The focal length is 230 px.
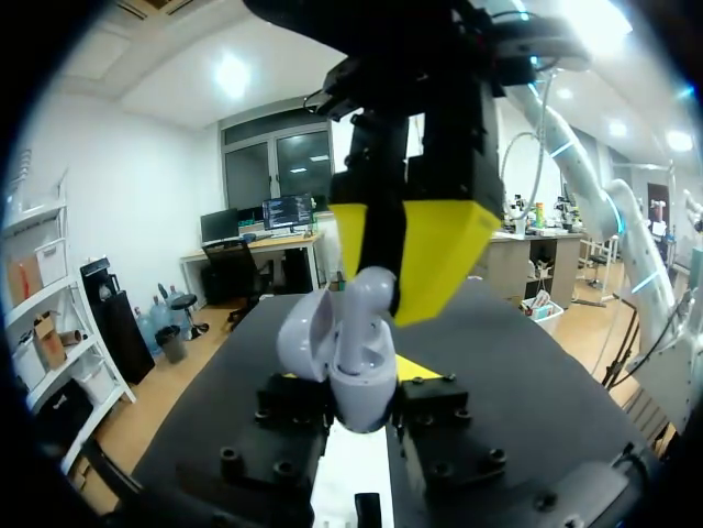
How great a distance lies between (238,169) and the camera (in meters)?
2.740

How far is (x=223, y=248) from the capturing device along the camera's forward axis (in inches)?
63.72

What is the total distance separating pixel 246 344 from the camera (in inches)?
16.75

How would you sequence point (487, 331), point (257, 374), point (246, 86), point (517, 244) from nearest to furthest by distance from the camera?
1. point (257, 374)
2. point (487, 331)
3. point (517, 244)
4. point (246, 86)

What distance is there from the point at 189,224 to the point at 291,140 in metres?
1.714

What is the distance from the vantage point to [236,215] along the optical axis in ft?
7.893

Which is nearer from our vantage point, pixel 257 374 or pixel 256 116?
pixel 257 374

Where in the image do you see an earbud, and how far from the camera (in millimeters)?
[371,299], 65 millimeters

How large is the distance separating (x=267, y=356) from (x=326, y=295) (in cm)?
37.0

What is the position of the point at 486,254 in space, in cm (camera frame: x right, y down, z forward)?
(81.9, -9.5, 136.9)

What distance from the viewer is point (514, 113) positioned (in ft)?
6.875

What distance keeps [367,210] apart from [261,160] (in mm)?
3315

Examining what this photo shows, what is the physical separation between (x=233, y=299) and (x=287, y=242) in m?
1.279

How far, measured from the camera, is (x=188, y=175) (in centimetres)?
212.4

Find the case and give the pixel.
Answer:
(363,402)

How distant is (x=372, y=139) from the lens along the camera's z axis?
7.9cm

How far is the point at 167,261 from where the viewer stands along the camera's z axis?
185.7 centimetres

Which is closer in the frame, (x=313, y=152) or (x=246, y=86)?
(x=246, y=86)

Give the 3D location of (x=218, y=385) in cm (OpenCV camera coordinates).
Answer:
(-24.2, 19.6, 29.8)
